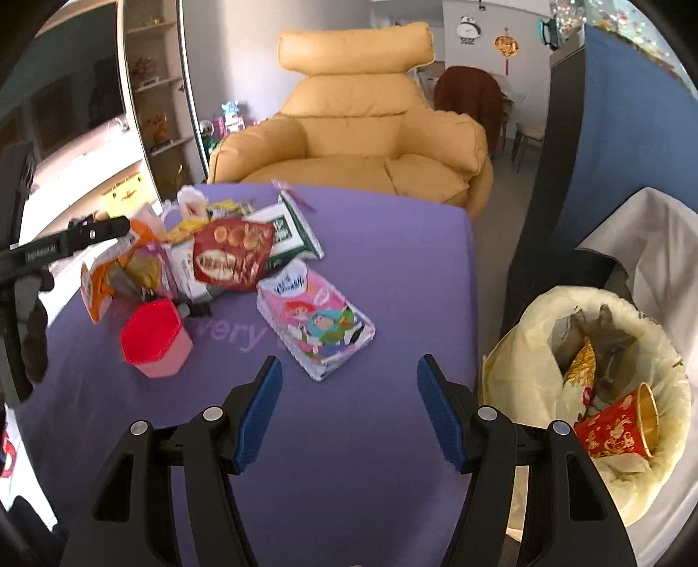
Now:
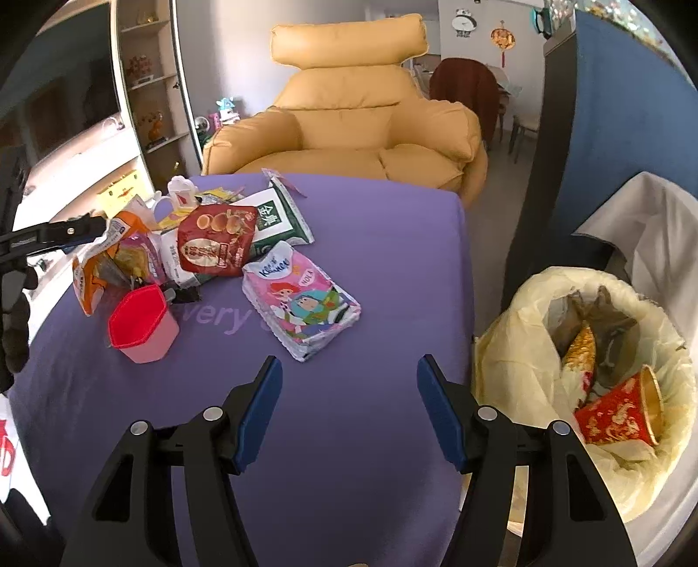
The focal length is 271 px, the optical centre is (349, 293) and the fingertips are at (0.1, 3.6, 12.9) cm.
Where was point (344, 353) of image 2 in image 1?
[360, 374]
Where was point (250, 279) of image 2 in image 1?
[265, 296]
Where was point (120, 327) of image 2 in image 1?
[133, 341]
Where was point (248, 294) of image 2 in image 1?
[264, 311]
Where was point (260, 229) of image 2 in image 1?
[273, 244]
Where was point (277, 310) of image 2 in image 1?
[294, 330]
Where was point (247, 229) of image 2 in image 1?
[263, 246]
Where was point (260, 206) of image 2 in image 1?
[272, 221]
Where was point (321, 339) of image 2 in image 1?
[338, 359]
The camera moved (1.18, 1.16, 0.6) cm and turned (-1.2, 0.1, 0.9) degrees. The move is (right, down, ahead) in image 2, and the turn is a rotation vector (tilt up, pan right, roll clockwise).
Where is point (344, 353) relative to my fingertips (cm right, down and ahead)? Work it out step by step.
Match in image 1: (360, 374)
Lens distortion: small
Without the rotation = (360, 374) rotated by (1.2, -0.1, -0.9) degrees = (361, 368)
Disparity in x = 361 − 344 = 17 px
Pixels from centre = 361 − 349 = 12 px
Depth = (focal length × move right − pixels from centre × move ahead) / disparity = (271 × 1.18 − 12 × 0.6) / 17 = (319.78 − 7.2) / 17 = 312.58 / 17 = 18.4 cm
Right of the camera = (x − centre x) × depth / focal length = (344 − 349) × 18.4 / 271 = -0.3 cm
Down from the camera = (y − centre y) × depth / focal length = (353 − 293) × 18.4 / 271 = 4.1 cm
Offset = (right, down, depth) − fingertips = (-0.3, 4.1, 18.4) − (0.1, 3.6, 12.9) = (-0.4, 0.5, 5.5) cm
Between the fingers? no
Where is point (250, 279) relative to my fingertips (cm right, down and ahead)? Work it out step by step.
Match in image 1: (265, 296)
Lens distortion: too large to triangulate
Estimated depth ≈ 22.4 cm
Right of the camera ≈ -8.6 cm
Down from the camera ≈ -1.3 cm
Offset = (right, down, depth) − fingertips = (-8.6, -1.3, 22.4) − (0.1, 3.6, 12.9) = (-8.7, -4.9, 9.5) cm
Between the fingers? no
